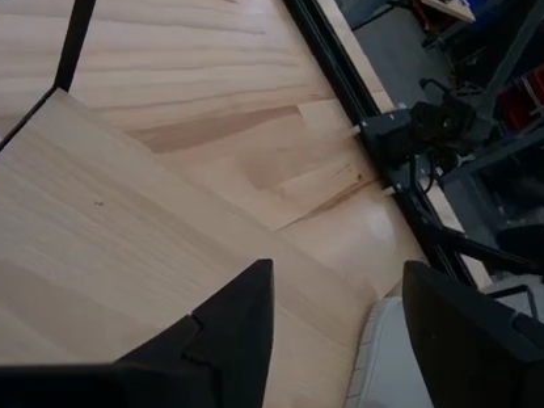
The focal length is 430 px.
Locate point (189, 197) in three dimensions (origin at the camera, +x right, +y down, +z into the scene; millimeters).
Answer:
(-65, -5, 344)

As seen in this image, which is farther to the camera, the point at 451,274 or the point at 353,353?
the point at 451,274

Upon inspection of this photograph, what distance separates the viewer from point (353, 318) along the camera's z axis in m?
0.41

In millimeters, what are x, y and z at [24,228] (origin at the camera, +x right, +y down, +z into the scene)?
(-144, 15, 256)

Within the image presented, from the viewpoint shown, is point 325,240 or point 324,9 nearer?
point 325,240

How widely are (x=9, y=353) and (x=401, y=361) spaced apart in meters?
0.32

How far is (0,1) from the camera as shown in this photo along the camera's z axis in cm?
36.1

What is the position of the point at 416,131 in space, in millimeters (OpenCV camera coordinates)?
(214, -107, 617)

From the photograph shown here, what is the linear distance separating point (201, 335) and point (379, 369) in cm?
34.6

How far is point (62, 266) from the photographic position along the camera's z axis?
260mm

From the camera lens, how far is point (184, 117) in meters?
0.44

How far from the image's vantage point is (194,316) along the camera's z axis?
0.07 metres

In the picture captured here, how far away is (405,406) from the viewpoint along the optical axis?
36.8 centimetres

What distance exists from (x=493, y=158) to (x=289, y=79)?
2307mm

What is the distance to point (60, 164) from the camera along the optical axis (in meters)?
0.29

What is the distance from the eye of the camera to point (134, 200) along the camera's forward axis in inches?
12.26

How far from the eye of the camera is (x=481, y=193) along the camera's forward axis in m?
2.75

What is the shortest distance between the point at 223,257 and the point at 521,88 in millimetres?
4061

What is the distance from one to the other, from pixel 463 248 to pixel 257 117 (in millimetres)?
369

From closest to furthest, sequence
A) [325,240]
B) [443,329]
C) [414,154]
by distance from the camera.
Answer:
1. [443,329]
2. [325,240]
3. [414,154]

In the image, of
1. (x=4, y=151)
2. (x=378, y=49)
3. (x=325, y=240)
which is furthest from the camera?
(x=378, y=49)

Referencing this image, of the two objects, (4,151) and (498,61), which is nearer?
(4,151)

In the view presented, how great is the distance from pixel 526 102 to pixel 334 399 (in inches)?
153.44
